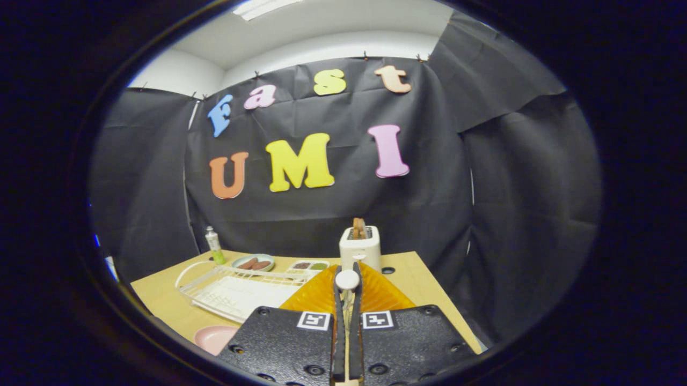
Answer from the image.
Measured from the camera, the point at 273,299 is 36.2 centimeters away.
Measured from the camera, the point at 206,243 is 87.4 centimeters away.
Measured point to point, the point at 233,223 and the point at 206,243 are 38.7 centimeters apart.
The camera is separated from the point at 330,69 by 79.1 centimeters.
